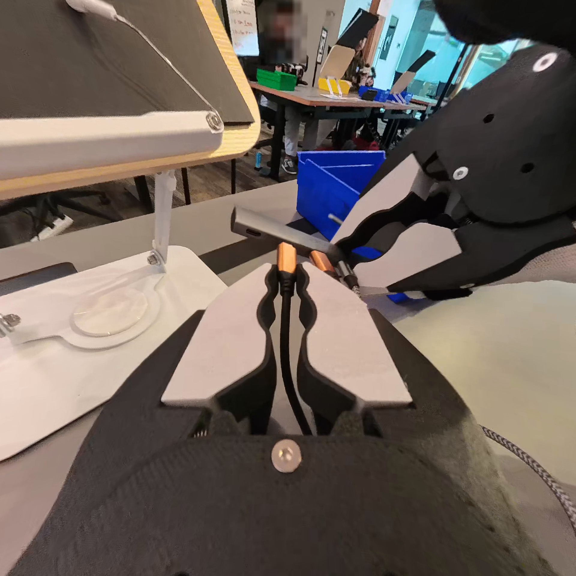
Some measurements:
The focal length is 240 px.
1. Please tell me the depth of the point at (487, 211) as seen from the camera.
10.0 centimetres
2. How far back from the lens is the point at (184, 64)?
17.7 centimetres
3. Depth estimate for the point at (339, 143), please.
286.1 centimetres
